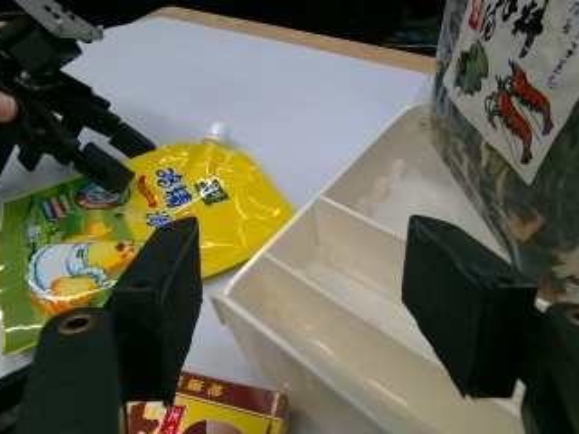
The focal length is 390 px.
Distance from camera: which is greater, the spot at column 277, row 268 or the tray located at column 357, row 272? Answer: The tray located at column 357, row 272.
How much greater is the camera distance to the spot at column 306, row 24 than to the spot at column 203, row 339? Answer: Approximately 1.446 m.
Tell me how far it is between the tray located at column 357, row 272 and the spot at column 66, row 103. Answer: Approximately 0.270 m.
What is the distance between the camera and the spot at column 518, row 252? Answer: Approximately 0.191 m.
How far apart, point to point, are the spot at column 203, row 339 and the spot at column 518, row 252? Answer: Approximately 0.175 m.
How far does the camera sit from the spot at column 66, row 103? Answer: Approximately 0.315 m.
